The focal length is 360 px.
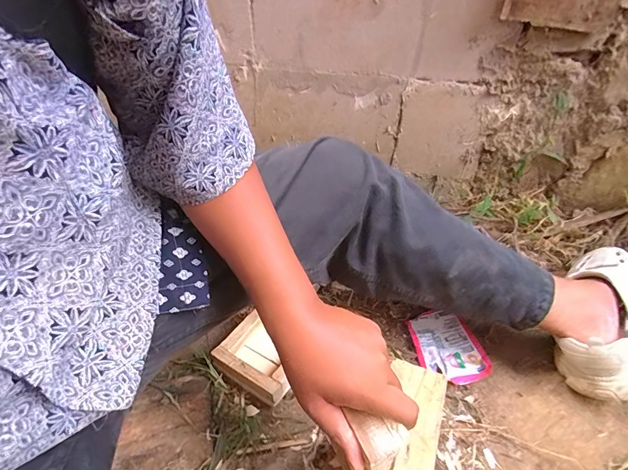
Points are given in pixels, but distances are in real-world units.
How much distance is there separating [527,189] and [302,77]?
21.53 inches

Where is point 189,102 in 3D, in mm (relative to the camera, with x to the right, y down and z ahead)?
(-95, -102, 278)

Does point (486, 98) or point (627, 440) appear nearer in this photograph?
point (627, 440)

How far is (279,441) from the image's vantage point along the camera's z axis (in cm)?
48.3

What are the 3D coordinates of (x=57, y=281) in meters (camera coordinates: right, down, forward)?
(-0.169, 0.031, 0.240)

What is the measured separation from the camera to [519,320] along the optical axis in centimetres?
51.0

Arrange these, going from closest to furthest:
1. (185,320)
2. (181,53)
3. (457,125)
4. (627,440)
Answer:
1. (181,53)
2. (185,320)
3. (627,440)
4. (457,125)

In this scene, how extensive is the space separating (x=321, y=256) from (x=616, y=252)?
0.548 metres

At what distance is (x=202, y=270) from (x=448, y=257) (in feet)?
1.046

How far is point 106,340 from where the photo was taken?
0.944ft

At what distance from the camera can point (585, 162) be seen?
0.758 metres

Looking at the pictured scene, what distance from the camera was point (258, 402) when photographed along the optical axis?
1.716 ft

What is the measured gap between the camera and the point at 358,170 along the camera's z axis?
0.477 meters

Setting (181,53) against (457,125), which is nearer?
(181,53)

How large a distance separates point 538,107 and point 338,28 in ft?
1.358

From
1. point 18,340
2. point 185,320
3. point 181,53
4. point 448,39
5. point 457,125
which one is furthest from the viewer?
point 457,125

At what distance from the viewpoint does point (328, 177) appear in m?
0.470

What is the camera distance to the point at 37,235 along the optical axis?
0.217 metres

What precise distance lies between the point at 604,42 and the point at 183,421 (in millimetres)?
906

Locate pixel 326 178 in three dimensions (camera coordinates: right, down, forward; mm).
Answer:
(16, -73, 469)

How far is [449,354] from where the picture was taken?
593 millimetres

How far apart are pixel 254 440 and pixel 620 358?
481mm

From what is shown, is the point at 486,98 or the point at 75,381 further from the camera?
the point at 486,98
